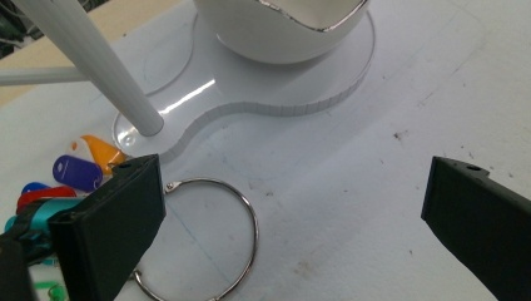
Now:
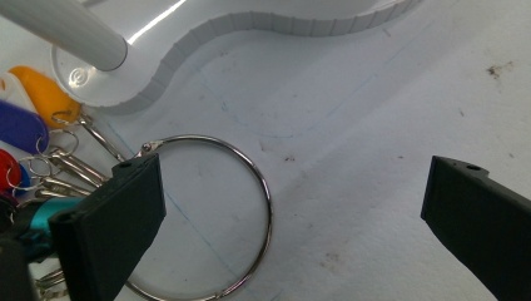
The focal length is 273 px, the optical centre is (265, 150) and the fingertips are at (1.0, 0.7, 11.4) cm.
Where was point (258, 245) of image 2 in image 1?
[248, 257]
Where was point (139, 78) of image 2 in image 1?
[170, 140]
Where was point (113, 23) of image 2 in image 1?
[157, 106]
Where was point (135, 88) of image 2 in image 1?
[167, 146]
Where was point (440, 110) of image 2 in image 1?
[367, 160]
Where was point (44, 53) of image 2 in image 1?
[106, 126]
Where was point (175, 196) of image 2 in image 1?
[187, 222]
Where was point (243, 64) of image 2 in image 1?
[238, 133]
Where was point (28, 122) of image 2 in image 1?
[88, 168]
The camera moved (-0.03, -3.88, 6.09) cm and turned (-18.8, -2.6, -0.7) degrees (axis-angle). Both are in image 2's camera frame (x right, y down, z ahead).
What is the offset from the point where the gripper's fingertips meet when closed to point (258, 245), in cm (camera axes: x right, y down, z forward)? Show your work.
Match in image 1: (248, 257)
Lens distortion: small
With the camera's turn undone = (248, 257) rotated by (18.8, 2.6, 0.7) degrees = (261, 162)
Disparity in y = 162 - 245 = -83 px
Pixels from centre = 162 - 150 = 12 px
Depth = (focal length * move down - pixels from centre * move ahead) / disparity = (273 * (-3.88) - 12 * 6.09) / (-83) = (-1059.24 - 73.08) / (-83) = -1132.32 / (-83) = 13.6 cm
Right of the camera = (x - centre x) * depth / focal length = (258 - 265) * 13.6 / 273 = -0.3 cm
Down from the camera = (y - centre y) * depth / focal length = (245 - 150) * 13.6 / 273 = 4.7 cm
Offset = (right, down, depth) - fingertips = (-0.3, 4.7, 13.6) - (1.0, 0.7, 11.4) = (-1.3, 4.0, 2.2) cm
Would the fingertips close on that exact spot? no
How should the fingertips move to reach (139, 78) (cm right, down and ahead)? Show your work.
Match in image 1: (170, 140)
Lens distortion: small
With the camera's turn undone = (170, 140) rotated by (18.8, 2.6, 0.7) degrees = (178, 45)
Disparity in x = 178 - 139 = 39 px
Pixels from centre = 178 - 265 = -87 px
Depth = (focal length * move right - pixels from centre * move ahead) / disparity = (273 * (-0.03) - (-87) * 6.09) / 39 = (-8.19 - (-529.83)) / 39 = 521.64 / 39 = 13.4 cm
Right of the camera = (x - centre x) * depth / focal length = (139 - 265) * 13.4 / 273 = -6.2 cm
Down from the camera = (y - centre y) * depth / focal length = (78 - 150) * 13.4 / 273 = -3.5 cm
Offset = (right, down, depth) - fingertips = (-6.2, -3.5, 13.4) - (1.0, 0.7, 11.4) = (-7.2, -4.2, 2.0) cm
Would the fingertips close on that exact spot? no
